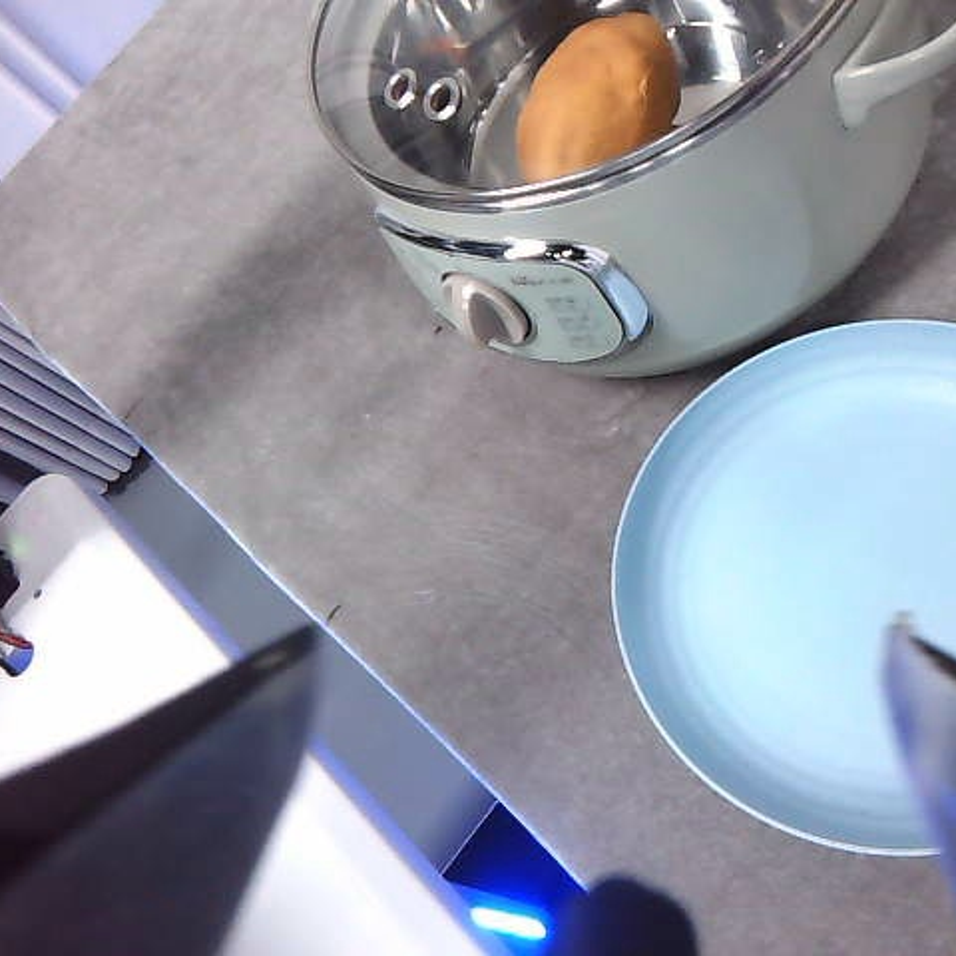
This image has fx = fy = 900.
Taking max over x of the image's centre point and the plate located at (929,469), which would be picked, the object or the centre? -> the object
For a loop over y counting up from 0 in top-left-origin pixel coordinates, which is reached first, the knob or the lid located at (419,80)? -> the lid
Reading the picture downward from its upper edge, which comes last, the lid or the knob? -> the knob
Suppose a robot drags the plate located at (929,469) a little to the left. Relative to the image, is that toward the centre or away from the centre? -> toward the centre
From the camera's view, which side of the gripper is the knob not on, right or left? -> right
